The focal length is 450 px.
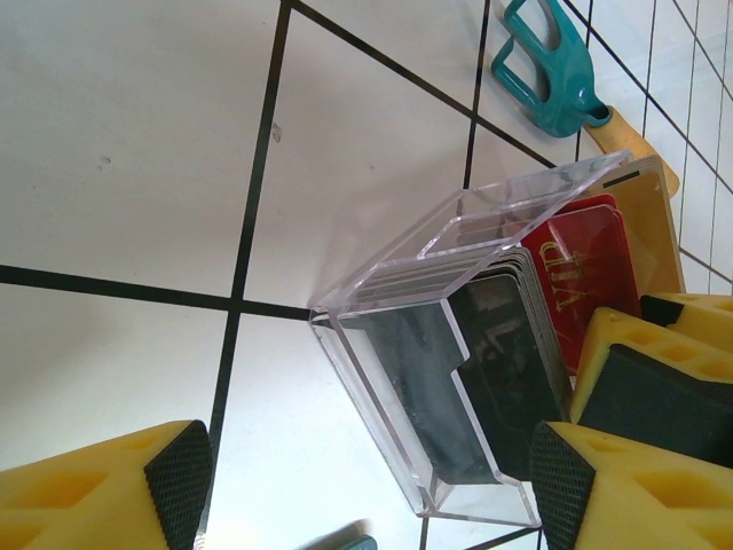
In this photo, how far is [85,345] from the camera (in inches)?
4.39

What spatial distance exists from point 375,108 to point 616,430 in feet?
0.437

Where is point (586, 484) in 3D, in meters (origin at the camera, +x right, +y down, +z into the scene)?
(0.035, 0.033, 0.071)

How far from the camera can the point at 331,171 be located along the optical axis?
158 mm

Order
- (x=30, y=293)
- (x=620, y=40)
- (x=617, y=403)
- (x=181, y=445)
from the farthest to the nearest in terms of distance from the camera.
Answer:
1. (x=620, y=40)
2. (x=617, y=403)
3. (x=30, y=293)
4. (x=181, y=445)

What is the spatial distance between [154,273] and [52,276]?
0.023 metres

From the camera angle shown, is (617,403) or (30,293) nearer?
(30,293)

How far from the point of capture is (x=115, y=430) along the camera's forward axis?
0.116 metres

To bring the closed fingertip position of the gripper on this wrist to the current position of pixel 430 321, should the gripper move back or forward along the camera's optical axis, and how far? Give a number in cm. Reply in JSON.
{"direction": "forward", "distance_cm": 4.1}

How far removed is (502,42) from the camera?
221mm

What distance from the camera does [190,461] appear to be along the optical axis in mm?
85

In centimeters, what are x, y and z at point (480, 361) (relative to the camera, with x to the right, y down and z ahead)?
(3.5, 2.5, 13.5)

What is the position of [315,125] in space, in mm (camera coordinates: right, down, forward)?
(-17, -52, 153)

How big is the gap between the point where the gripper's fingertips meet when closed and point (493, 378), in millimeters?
57

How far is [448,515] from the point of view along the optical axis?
201mm

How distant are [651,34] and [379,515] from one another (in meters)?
0.393

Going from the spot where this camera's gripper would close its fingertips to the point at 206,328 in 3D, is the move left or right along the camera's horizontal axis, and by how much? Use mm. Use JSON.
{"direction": "left", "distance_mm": 47}

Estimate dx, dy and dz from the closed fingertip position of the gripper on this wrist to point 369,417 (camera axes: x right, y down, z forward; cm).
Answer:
(0.0, 1.8, 7.7)

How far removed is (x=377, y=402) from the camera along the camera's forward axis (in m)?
0.167

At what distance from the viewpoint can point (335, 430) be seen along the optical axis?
160mm

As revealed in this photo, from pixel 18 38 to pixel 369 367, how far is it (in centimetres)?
13.2

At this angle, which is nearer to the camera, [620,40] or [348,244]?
[348,244]

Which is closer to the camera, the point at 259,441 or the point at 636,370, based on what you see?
the point at 636,370

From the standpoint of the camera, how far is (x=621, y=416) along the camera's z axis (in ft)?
0.406

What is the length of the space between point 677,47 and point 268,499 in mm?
470

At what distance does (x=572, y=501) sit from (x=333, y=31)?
0.509 ft

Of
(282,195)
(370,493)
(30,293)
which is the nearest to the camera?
(30,293)
